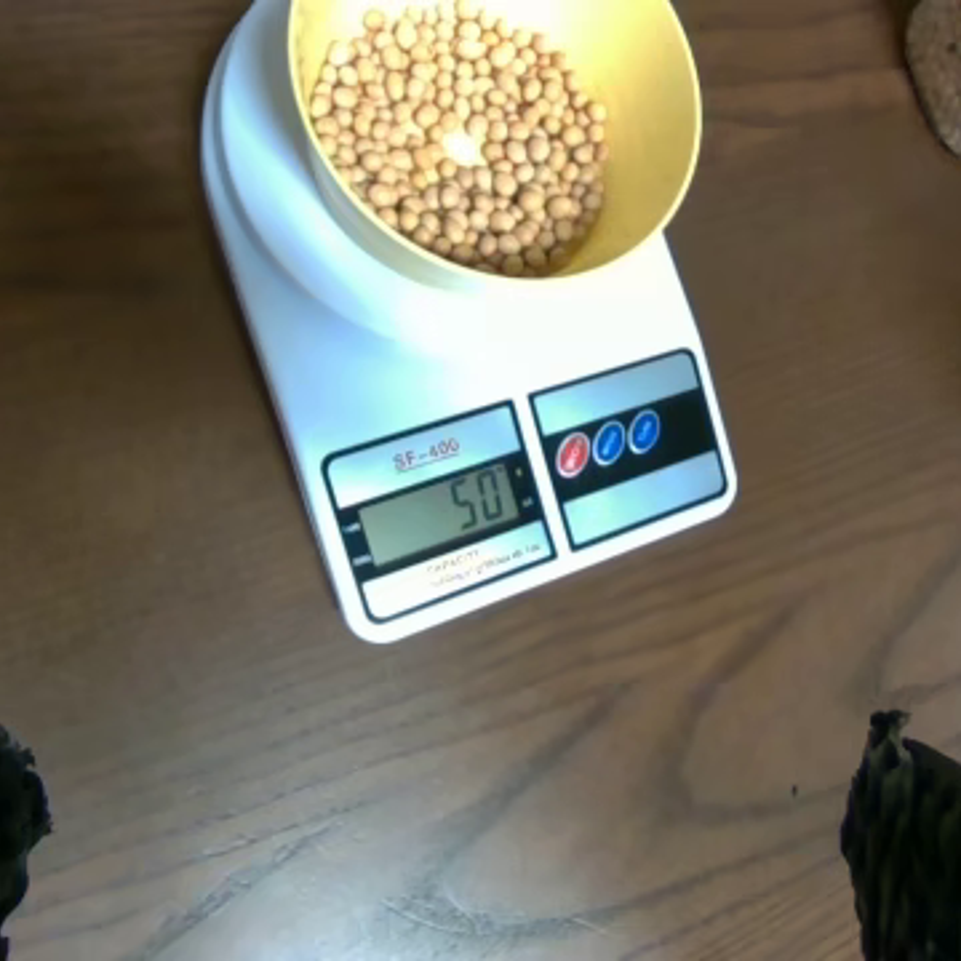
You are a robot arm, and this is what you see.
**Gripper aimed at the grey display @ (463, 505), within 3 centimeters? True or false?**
false

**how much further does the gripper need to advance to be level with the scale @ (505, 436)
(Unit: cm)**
19.3 centimeters along the approach axis.

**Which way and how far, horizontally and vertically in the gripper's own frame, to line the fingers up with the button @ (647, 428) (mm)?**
Aligning the claw with the button @ (647, 428) in the tool frame takes 69 millimeters to the right and 45 millimeters down.

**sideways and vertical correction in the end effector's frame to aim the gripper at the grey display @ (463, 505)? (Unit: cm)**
Shift 0.4 centimeters to the right and 5.8 centimeters down.

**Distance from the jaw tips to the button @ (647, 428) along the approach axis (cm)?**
It's 21.1 centimeters.

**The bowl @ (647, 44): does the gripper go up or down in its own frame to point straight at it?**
For pointing at the bowl @ (647, 44), the required vertical shift in the gripper's own frame is up.

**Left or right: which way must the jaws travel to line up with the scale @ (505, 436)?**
Easy: right.

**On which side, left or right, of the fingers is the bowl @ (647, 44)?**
Looks like right.

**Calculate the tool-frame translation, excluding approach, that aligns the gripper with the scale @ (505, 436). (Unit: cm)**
The alignment correction needed for the scale @ (505, 436) in the end effector's frame is 1.8 centimeters to the right and 4.0 centimeters down.

